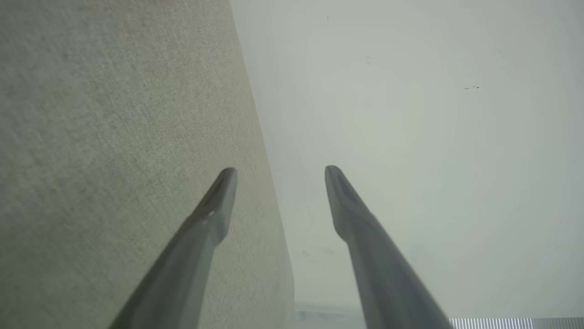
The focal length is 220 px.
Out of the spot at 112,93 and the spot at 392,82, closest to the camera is the spot at 112,93.
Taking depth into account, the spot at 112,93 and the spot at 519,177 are 93 cm apart.
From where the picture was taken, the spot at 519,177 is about 63 cm away.
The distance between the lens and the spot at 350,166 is 68 cm.
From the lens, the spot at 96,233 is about 12 cm away.
